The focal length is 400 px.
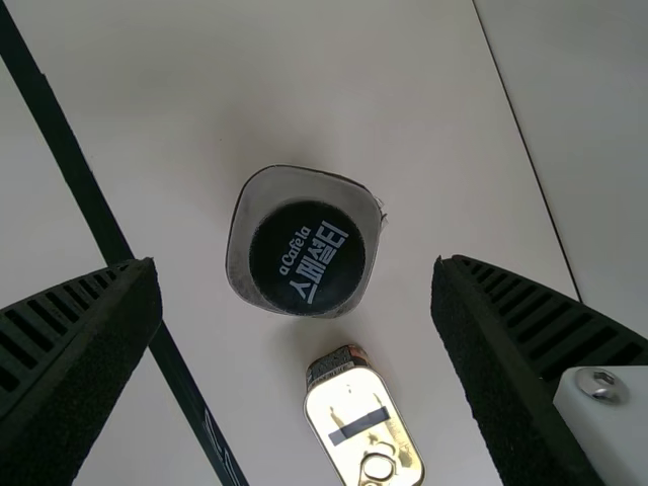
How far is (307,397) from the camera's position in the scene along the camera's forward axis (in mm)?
260

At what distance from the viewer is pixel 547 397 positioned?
0.064 meters

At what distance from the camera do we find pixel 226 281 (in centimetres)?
29.4

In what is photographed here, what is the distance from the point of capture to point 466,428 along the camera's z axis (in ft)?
1.051

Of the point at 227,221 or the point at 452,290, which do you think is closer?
the point at 452,290

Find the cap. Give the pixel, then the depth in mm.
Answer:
(306, 257), 130 mm

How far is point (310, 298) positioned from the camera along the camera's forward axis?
132mm

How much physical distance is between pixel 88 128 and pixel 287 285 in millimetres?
232

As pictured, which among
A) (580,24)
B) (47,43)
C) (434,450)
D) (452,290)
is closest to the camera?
(452,290)

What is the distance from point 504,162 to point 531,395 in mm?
273

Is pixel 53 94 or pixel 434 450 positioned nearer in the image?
pixel 53 94

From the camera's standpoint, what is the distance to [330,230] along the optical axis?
0.425 ft

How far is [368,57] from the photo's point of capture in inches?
11.29

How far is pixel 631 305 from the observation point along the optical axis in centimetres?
27.7

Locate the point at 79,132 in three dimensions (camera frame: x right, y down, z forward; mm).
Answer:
(-172, -77, 276)

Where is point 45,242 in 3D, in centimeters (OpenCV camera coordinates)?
(-20.0, 0.0, 28.1)

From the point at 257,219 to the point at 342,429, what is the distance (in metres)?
0.175

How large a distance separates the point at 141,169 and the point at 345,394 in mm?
210
